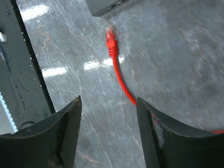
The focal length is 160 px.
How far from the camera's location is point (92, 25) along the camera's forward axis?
0.22 m

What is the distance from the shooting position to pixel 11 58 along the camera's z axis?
0.937 ft

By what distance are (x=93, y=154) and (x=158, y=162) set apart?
25.8 cm

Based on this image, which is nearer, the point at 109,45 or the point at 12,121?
the point at 109,45

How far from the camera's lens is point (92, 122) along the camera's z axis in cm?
28.3

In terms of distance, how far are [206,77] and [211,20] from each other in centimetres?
6.9

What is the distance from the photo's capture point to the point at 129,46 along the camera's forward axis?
0.699 ft

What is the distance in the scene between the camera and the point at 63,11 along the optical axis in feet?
0.74

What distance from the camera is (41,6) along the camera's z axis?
232 millimetres

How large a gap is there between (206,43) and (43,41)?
24.0cm

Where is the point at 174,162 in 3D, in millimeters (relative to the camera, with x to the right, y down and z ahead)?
(26, 32, 64)

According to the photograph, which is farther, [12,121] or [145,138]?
[12,121]

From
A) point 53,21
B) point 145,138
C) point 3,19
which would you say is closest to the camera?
point 145,138

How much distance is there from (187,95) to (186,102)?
12 mm

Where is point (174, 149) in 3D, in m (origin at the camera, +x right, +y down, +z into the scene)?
(0.025, 0.027, 0.063)

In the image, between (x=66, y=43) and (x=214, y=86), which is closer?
(x=214, y=86)

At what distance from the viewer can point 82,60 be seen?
9.58 inches

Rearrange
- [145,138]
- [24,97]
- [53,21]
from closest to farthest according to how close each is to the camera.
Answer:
[145,138], [53,21], [24,97]

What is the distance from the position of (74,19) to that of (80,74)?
3.34 inches

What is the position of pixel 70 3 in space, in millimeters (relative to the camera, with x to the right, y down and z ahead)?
(-59, -116, 217)

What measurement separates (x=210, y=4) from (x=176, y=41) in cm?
5.1

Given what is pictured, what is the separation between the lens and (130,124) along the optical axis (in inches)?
10.17

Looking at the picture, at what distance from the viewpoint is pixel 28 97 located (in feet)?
1.01
